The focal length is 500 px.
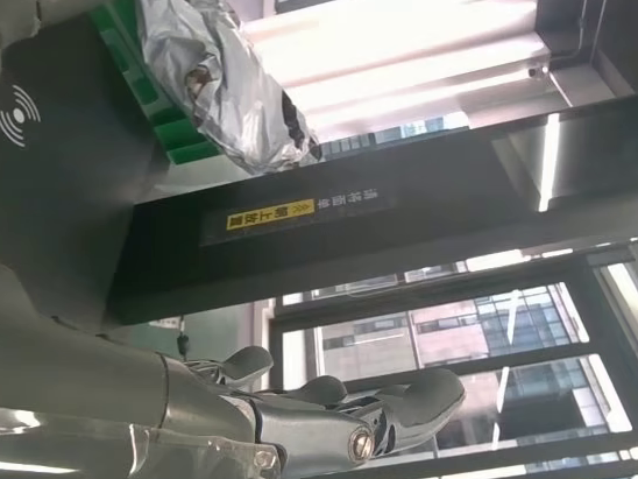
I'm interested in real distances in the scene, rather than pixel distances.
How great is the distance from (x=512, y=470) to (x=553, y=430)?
0.378 meters

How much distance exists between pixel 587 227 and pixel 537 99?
3.443 metres

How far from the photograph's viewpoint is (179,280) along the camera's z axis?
0.478 m

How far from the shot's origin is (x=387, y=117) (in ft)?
12.767

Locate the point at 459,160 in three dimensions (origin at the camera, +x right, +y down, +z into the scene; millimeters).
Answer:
(139, -78, 498)

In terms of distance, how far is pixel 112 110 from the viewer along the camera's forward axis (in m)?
0.584

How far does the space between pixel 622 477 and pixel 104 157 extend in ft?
9.318

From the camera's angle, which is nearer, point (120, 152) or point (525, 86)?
point (120, 152)

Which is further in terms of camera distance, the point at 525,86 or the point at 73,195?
the point at 525,86

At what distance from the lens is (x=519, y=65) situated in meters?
3.506

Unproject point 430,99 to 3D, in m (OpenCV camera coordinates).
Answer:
(0.830, -1.040, 3.767)

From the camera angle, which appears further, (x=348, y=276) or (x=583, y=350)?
(x=583, y=350)

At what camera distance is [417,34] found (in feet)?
11.475

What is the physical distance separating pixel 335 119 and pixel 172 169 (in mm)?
3343

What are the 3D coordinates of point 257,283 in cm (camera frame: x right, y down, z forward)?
(-5.6, 4.1, 46.2)

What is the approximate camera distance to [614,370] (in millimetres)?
2748

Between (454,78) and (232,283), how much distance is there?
11.689ft

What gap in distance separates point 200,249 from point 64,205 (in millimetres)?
127

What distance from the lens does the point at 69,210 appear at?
456 millimetres

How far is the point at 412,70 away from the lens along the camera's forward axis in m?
3.653

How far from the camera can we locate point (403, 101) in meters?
3.798
